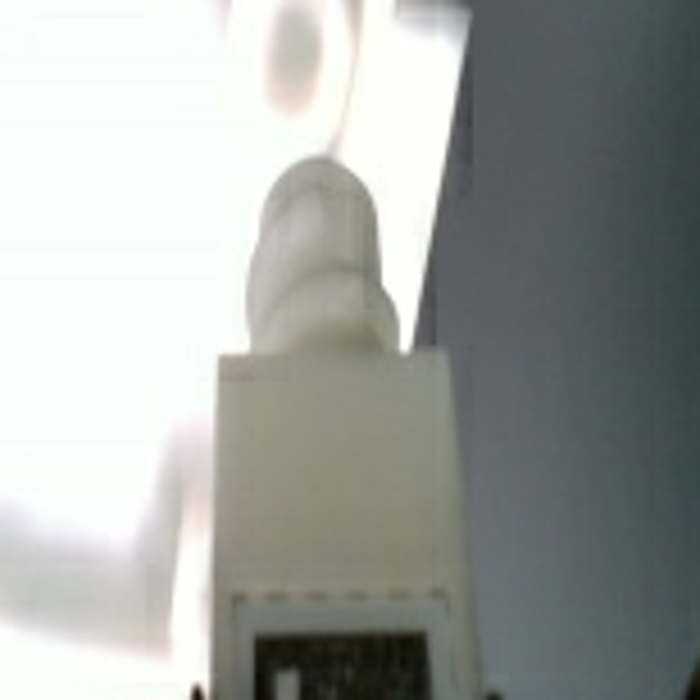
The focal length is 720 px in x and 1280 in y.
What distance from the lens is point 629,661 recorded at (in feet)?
0.932

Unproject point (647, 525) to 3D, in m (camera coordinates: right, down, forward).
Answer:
(0.108, 0.036, 0.270)

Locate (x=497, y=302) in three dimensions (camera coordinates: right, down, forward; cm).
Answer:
(4.9, -0.9, 24.3)

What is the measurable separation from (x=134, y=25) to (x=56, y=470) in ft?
0.288

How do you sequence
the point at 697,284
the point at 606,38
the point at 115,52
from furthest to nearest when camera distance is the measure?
the point at 697,284 > the point at 606,38 > the point at 115,52

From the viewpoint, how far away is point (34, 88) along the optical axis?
0.204m

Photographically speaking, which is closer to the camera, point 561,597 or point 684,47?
point 684,47

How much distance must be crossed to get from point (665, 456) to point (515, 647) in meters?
0.066

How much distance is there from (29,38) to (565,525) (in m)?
0.201

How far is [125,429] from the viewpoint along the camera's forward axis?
232mm

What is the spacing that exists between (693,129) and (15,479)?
0.749 ft

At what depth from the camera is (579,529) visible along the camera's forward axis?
0.267 m

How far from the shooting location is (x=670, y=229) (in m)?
0.245

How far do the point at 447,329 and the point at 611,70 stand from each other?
0.067m

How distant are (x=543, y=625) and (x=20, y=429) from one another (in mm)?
191

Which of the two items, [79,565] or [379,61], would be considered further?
[79,565]

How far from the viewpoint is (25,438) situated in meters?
0.228

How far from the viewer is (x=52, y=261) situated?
0.216 m

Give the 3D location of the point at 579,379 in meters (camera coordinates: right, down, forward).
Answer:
(0.078, 0.006, 0.253)

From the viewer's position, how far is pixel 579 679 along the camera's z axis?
0.932 ft

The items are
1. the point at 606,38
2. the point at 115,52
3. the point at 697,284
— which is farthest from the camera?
the point at 697,284

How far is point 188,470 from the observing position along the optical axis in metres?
0.238

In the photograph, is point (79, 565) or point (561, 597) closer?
point (79, 565)
